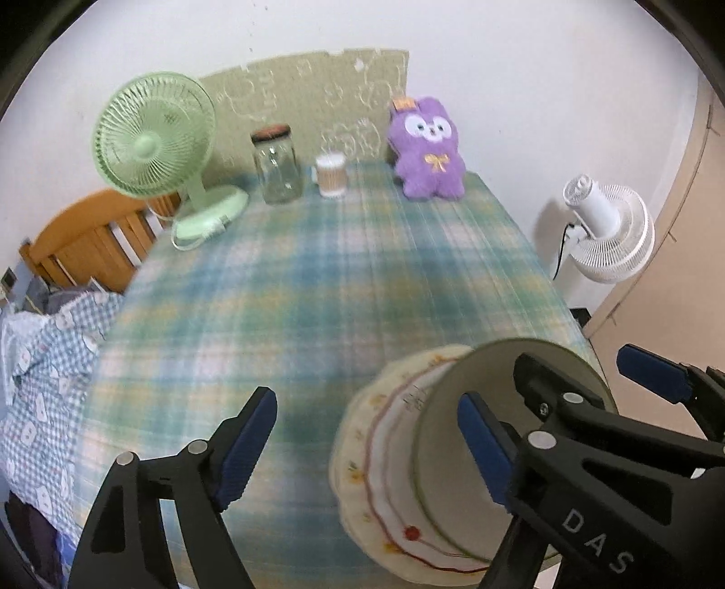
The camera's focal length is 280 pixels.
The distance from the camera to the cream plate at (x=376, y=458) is 0.184 metres.
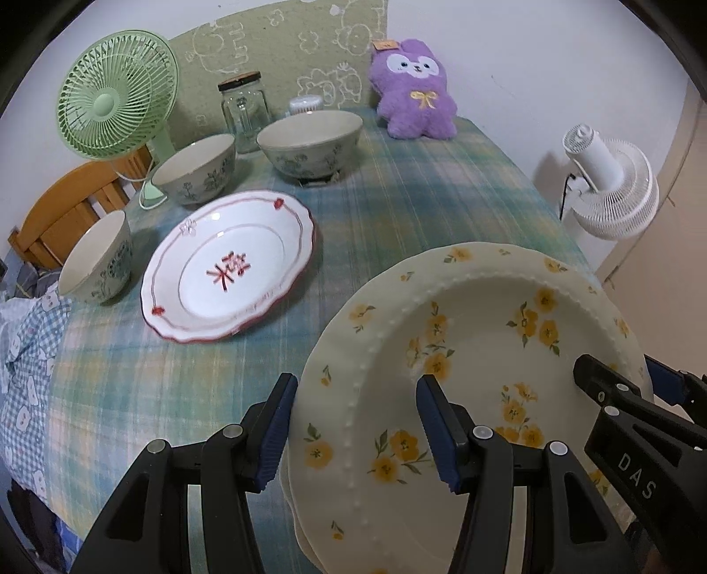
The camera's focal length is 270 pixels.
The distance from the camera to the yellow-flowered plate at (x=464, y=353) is 0.132 metres.
